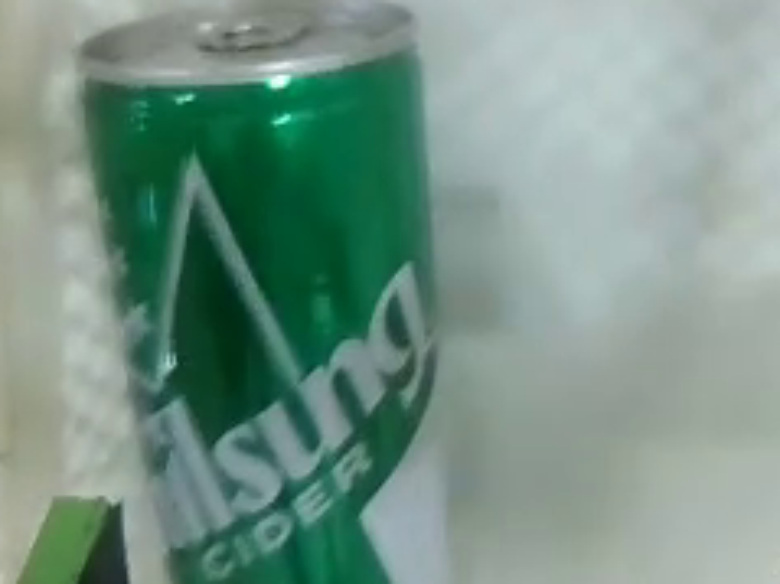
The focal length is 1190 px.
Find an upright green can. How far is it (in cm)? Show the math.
Position in the image: (279, 383)
Edge pixels: (132, 385), (435, 361)
Size in the image = √((435 − 132)² + (385 − 361)²) = 304 px
Physical size ≈ 4.6 cm
Depth = focal length × physical size / size in the image = 1190 × 4.6 / 304 = 18.0 cm
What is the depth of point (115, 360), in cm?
22.5
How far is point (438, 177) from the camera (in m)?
0.208
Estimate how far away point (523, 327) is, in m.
0.217
